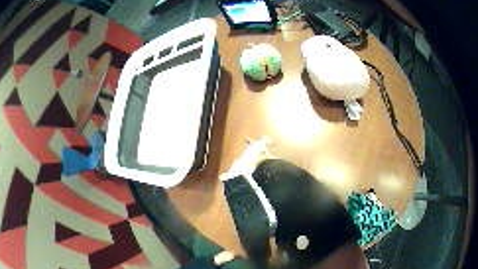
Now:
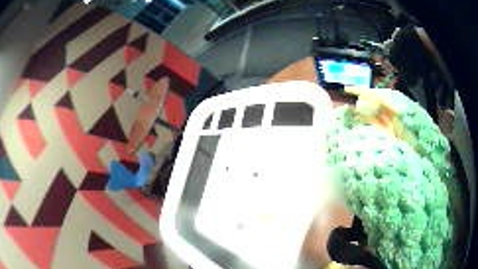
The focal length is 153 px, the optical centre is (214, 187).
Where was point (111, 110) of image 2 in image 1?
[56, 97]
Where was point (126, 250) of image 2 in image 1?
[93, 233]
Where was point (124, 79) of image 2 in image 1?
[68, 63]
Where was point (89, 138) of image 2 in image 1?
[39, 130]
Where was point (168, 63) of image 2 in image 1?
[110, 40]
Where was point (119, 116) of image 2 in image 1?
[64, 101]
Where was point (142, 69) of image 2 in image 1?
[85, 50]
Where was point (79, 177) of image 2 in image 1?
[34, 172]
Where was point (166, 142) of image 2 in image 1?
hidden
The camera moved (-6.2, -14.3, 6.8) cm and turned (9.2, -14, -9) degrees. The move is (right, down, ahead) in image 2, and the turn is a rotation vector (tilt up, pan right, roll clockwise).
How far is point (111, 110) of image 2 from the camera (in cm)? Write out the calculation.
Match in image 1: (56, 97)
Lens distortion: too large to triangulate
Estimated depth ≈ 175.0 cm
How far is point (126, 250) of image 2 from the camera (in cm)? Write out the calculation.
Match in image 1: (93, 233)
Lens distortion: too large to triangulate
Estimated depth ≈ 136.9 cm
